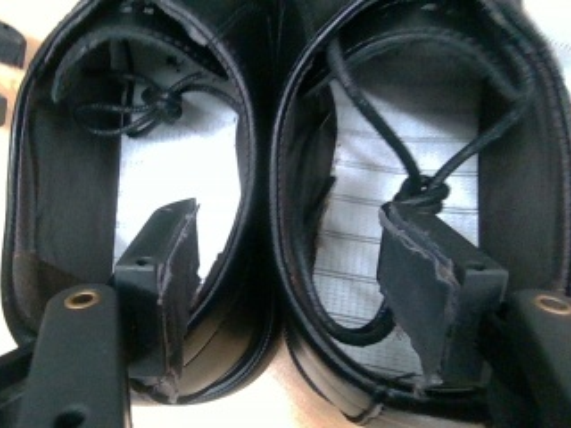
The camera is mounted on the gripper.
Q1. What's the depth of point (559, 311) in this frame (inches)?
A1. 2.6 inches

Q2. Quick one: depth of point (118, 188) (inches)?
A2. 7.7 inches

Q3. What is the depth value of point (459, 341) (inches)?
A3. 2.9 inches

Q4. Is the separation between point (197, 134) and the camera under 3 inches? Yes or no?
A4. No

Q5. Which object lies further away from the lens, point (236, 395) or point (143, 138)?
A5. Point (143, 138)

